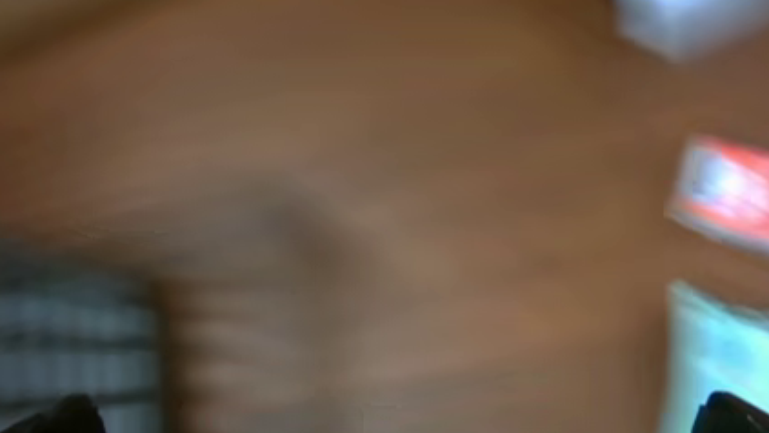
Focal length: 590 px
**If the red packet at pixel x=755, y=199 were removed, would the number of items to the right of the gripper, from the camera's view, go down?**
yes

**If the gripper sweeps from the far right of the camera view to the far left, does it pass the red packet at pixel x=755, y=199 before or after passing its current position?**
before

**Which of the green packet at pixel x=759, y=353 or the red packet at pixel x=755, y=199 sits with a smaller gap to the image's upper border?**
the red packet

